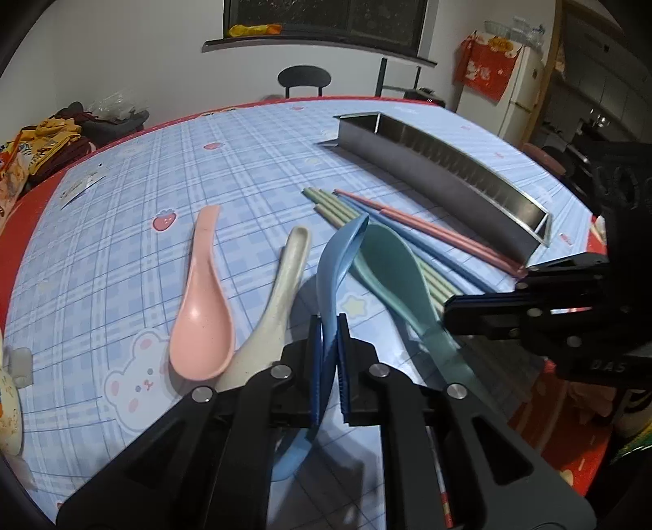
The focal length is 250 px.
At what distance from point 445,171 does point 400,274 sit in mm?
129

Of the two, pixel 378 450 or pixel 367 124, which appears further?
pixel 367 124

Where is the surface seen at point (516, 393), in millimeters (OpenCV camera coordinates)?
(126, 87, 113)

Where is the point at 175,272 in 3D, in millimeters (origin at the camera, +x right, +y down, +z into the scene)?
(-105, 7, 154)

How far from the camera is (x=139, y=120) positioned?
0.64 metres

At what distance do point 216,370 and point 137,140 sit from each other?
1.505 feet

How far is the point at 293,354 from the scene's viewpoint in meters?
0.09

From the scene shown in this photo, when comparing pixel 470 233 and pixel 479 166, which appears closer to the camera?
pixel 470 233

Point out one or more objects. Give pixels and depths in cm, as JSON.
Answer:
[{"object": "pink spoon", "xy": [202, 309], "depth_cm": 12.6}, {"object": "blue spoon", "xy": [331, 281], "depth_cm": 12.1}, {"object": "counter", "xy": [122, 253], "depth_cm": 15.8}, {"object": "cream spoon", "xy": [281, 301], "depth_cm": 14.6}]

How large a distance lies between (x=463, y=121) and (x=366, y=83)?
0.96 meters

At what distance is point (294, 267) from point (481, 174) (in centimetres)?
25.4

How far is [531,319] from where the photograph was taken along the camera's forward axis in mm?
85

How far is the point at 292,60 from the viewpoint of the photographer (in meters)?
0.96

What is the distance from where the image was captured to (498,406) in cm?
10.8

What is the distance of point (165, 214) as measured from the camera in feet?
0.63

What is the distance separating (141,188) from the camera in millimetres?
219

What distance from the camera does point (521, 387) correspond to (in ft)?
0.38

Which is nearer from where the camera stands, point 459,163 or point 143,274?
point 143,274
